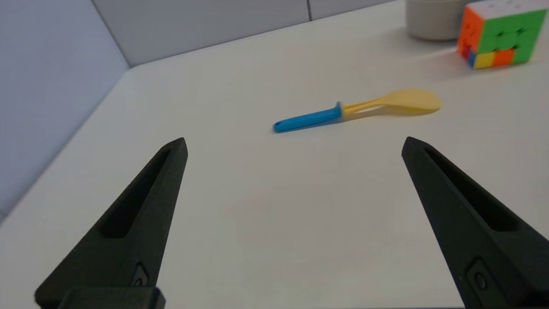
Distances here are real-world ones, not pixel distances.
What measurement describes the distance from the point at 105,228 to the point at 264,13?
0.610 m

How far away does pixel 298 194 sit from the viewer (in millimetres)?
246

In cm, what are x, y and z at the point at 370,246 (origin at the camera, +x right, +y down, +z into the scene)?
(6.6, 6.3, 19.5)

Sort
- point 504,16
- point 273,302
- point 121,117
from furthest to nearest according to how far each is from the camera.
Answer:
point 121,117 → point 504,16 → point 273,302

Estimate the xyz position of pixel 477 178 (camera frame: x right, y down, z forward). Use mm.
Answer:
(156, 19, 216)

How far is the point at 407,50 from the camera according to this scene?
0.403m

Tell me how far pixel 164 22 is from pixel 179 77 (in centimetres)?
16.4

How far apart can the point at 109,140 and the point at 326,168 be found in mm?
317

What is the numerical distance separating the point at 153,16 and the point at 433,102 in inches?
22.34

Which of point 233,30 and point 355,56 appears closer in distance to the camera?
point 355,56

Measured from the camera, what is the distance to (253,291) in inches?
7.46

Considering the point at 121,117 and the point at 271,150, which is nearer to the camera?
the point at 271,150

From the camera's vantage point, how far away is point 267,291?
7.38 inches

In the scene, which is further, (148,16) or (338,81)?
(148,16)

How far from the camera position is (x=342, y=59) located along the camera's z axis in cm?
43.0

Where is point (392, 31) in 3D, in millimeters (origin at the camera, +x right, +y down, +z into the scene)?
(194, -202, 469)

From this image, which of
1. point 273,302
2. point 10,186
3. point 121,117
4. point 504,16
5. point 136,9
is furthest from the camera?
point 136,9

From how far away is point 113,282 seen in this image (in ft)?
0.204

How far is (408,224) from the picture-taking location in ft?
0.658

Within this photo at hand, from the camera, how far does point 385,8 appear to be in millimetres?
563

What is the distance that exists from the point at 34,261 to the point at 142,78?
1.346 ft

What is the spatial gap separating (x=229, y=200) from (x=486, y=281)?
0.211 meters

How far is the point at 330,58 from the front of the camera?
442 mm
